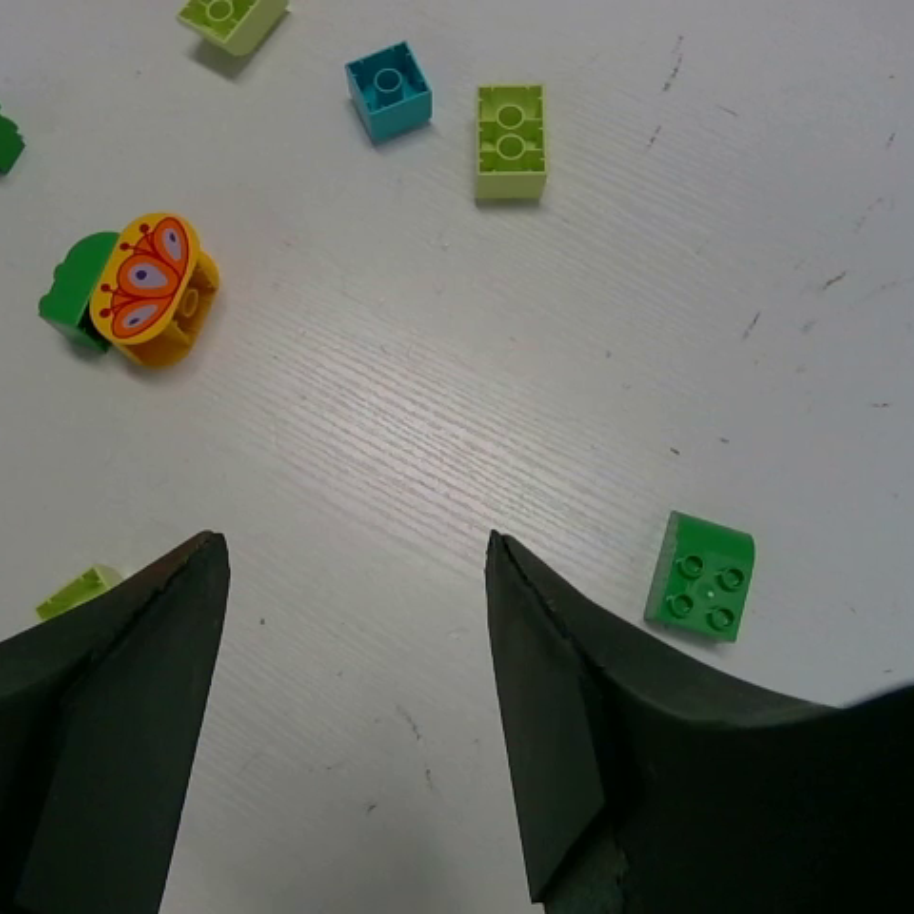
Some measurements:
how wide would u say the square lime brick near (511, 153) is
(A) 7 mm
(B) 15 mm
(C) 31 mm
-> C
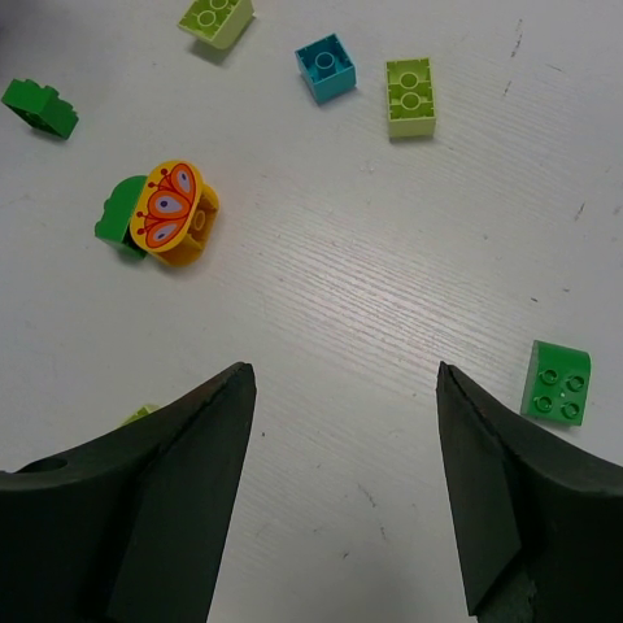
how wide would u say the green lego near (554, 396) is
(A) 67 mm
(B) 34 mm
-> B
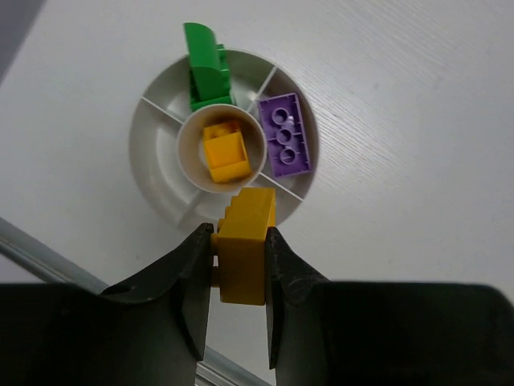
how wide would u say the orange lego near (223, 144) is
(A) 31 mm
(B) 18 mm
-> A
